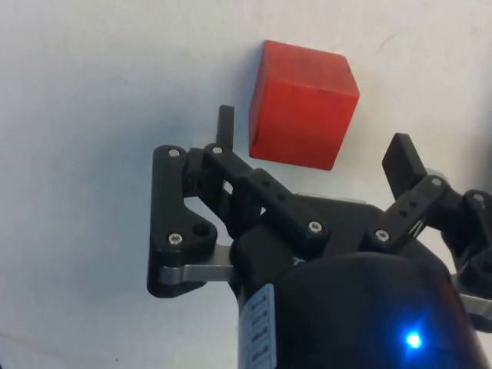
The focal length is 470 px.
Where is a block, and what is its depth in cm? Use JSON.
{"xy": [302, 104], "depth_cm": 24.6}
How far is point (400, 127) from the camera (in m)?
0.310
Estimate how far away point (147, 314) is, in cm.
43.5
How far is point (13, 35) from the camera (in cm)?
27.2
